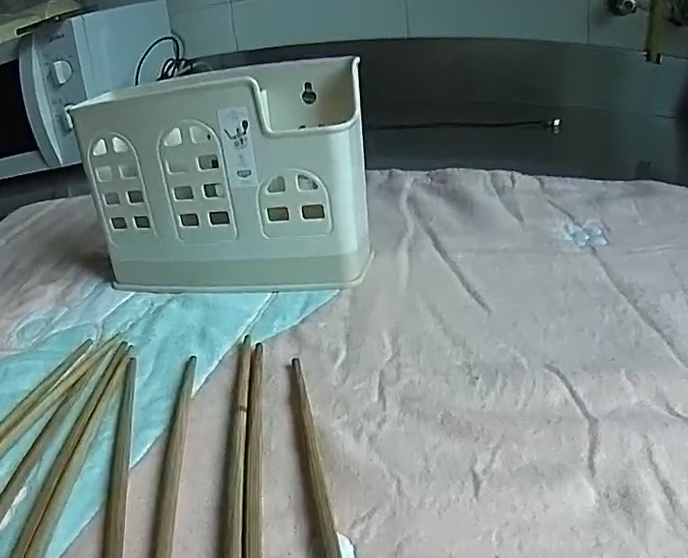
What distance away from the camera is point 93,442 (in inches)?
10.92

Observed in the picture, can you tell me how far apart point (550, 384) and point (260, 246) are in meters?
0.203

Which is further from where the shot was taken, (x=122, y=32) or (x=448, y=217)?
(x=122, y=32)

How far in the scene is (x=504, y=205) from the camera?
505 mm

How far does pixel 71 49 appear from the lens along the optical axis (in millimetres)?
793

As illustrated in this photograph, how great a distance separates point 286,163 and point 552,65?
0.840 m

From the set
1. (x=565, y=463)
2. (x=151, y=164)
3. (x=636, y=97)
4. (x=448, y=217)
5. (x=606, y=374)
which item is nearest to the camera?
(x=565, y=463)

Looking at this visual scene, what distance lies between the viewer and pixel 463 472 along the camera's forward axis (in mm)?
236

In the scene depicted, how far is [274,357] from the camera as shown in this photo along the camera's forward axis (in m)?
0.327

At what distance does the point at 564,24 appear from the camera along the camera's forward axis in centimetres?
98.4

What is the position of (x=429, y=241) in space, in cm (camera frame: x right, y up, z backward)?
(6.3, 2.9, -44.7)

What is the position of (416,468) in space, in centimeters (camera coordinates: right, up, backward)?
(3.1, -8.0, -24.1)

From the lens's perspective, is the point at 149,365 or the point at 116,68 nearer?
the point at 149,365

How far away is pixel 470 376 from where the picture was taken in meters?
0.295

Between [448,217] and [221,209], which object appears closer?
[221,209]

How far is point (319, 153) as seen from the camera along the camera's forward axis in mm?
355

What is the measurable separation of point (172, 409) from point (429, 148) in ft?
1.823

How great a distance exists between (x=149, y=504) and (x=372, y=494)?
0.098m

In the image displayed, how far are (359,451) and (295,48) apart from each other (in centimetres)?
100.8

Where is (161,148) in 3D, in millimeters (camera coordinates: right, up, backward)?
(-116, 88, -368)

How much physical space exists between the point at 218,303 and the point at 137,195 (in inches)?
3.74

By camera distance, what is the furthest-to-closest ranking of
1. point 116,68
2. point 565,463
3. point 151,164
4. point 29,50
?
point 116,68 → point 29,50 → point 151,164 → point 565,463

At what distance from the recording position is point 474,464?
24.1 cm
